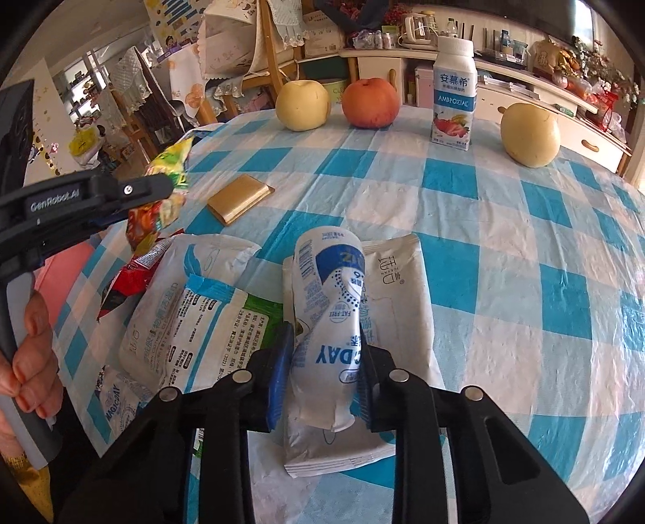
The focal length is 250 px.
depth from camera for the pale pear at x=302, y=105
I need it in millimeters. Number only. 284
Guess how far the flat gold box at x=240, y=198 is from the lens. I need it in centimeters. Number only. 23.7
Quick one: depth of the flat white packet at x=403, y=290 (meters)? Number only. 0.137
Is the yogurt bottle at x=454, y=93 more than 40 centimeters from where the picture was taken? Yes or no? no
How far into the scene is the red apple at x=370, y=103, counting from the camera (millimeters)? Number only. 259
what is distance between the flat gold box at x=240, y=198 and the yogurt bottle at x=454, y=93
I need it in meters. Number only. 0.254
